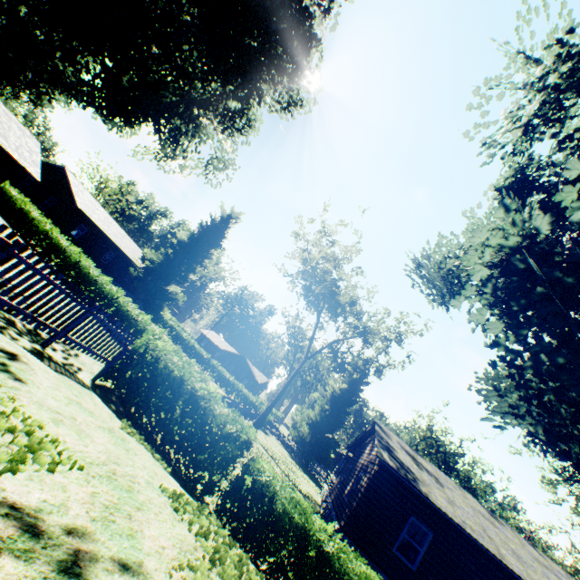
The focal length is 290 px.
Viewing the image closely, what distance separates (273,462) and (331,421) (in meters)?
16.7

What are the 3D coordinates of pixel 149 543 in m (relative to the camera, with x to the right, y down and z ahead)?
(-1.31, 2.36, 2.70)

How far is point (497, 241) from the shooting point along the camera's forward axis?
8.34 metres

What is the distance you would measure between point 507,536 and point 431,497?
6176 mm

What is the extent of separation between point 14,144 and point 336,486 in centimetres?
3168

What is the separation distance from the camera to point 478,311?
908 cm

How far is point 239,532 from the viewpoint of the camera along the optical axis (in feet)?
22.3

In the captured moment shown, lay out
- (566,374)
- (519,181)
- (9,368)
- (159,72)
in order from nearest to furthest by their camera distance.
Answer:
(9,368)
(566,374)
(519,181)
(159,72)

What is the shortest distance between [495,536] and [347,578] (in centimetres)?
1172

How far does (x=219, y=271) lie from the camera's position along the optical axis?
7256 centimetres

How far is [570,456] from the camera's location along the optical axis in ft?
25.6

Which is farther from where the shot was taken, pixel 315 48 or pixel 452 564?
pixel 315 48

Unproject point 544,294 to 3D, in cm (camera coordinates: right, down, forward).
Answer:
(620, 12, 707)

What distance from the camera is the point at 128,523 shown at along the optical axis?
275 cm

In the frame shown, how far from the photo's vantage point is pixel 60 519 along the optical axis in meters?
2.14

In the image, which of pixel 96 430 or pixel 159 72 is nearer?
pixel 96 430

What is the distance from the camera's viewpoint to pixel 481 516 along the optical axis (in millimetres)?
14625

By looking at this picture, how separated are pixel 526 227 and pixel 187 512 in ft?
38.1

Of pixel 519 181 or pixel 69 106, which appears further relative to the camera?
pixel 69 106

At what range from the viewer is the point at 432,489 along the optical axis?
1334cm

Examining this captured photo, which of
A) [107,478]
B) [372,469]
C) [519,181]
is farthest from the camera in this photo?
[372,469]

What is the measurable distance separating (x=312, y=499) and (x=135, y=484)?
70.9 ft

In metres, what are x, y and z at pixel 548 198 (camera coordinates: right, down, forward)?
(9.25, -3.26, 10.37)
